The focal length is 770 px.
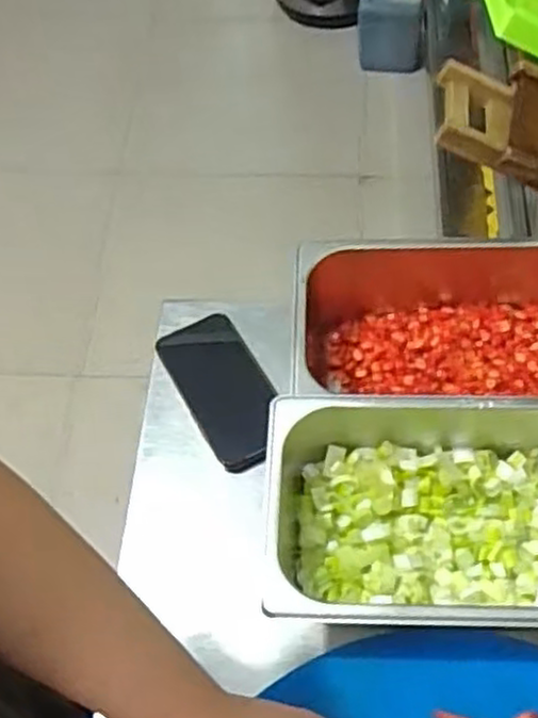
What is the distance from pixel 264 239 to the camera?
2.204m

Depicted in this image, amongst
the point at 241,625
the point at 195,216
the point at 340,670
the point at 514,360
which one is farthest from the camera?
the point at 195,216

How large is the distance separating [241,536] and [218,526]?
22mm

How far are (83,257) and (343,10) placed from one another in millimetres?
1028

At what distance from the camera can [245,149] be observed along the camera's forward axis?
217.2cm

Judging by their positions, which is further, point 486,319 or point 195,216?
point 195,216

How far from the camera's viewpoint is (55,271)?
249.2 centimetres

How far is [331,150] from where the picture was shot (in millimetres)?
2048

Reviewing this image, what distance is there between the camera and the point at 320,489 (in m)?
0.619

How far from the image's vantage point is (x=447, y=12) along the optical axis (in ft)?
6.748

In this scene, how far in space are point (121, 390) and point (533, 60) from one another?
3.932ft

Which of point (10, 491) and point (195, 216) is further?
point (195, 216)

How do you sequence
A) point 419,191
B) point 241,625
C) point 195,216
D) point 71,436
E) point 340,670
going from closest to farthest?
point 340,670
point 241,625
point 71,436
point 419,191
point 195,216

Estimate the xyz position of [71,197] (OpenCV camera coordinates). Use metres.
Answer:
(-0.572, -0.461, 2.410)

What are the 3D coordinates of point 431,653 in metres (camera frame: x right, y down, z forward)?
(0.119, 0.215, 0.536)

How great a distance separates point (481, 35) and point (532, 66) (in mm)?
1388

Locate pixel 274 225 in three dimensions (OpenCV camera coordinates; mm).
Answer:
(19, -352, 2158)

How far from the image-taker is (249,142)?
7.151 feet

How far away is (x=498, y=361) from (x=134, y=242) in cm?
186.0

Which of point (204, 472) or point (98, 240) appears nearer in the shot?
point (204, 472)

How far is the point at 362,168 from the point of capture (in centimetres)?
200.5

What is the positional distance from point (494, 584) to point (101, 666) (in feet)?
1.043

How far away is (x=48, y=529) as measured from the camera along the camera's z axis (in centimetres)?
40.4
